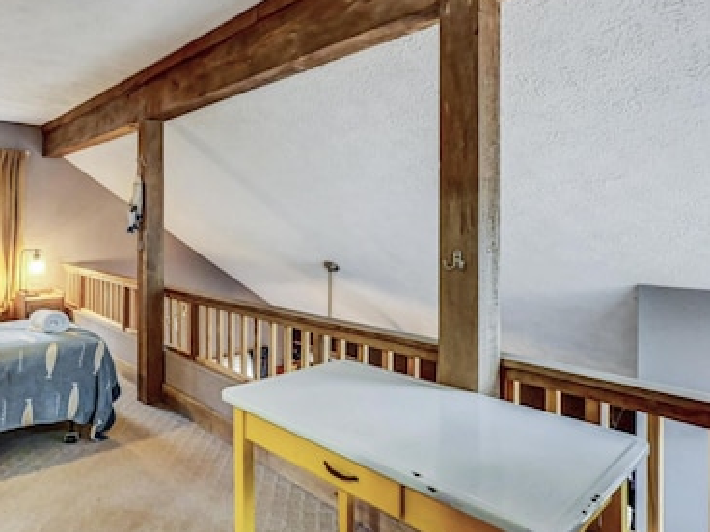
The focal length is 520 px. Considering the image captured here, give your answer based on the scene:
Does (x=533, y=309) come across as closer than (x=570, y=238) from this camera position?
No

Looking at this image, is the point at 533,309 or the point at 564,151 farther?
the point at 533,309

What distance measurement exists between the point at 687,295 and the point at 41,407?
356cm

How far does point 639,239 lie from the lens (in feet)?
8.90

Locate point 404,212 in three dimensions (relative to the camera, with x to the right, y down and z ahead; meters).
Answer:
(0.27, -0.34, 3.32)

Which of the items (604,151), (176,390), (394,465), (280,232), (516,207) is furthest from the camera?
(280,232)

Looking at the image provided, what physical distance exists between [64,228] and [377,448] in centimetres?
538

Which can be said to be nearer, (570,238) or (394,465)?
(394,465)

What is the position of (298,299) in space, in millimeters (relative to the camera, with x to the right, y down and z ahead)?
(-654, 352, 5673)

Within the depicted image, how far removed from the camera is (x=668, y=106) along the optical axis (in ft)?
6.68

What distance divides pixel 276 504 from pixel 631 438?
1617 millimetres

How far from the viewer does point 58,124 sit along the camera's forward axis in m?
4.79

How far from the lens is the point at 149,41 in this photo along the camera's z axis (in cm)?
282

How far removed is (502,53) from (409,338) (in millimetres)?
1190

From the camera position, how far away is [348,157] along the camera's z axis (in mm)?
3086

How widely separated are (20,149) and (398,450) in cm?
539

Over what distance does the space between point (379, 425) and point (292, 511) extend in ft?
4.11

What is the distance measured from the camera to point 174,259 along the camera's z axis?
6.32 metres

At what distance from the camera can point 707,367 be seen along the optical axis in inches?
128

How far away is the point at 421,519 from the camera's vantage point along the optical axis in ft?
4.17

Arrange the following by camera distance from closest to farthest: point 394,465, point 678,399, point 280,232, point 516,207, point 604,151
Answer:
point 394,465, point 678,399, point 604,151, point 516,207, point 280,232

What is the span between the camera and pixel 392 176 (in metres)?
3.05

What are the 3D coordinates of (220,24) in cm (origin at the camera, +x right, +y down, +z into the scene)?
(-72, -129, 263)
